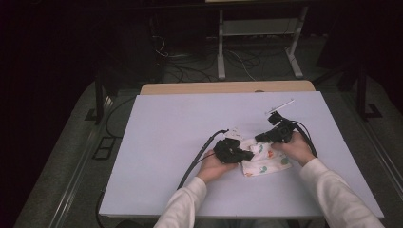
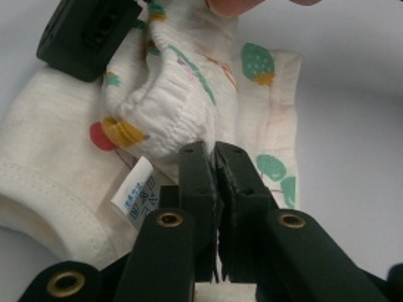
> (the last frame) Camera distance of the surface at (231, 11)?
126 mm
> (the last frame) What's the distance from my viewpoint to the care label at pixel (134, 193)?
89 mm
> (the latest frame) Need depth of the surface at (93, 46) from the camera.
120 mm
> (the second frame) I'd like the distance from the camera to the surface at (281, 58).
208 mm
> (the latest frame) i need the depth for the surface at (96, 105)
112 mm
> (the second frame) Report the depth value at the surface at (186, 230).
63 mm
